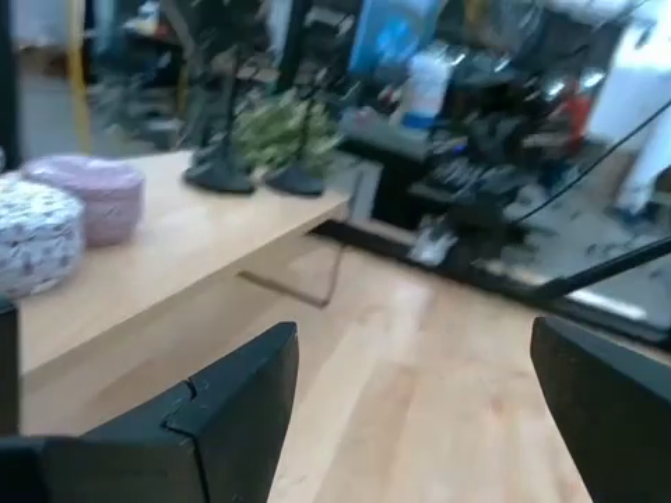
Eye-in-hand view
(1) If we only count the gripper's forward direction, how far is the round patterned tin @ (0,224) from the fingertips (cm)? Don't use digits.
Solution: eight centimetres
(2) Work out how the tool tip must move in its own frame to touch the purple patterned holder @ (106,183). In cm, please. Don't use digits.
Solution: sixteen centimetres left, one centimetre up and sixteen centimetres forward
(3) Tell me whether the round patterned tin @ (0,224) is left or right of the end effector.
Solution: left
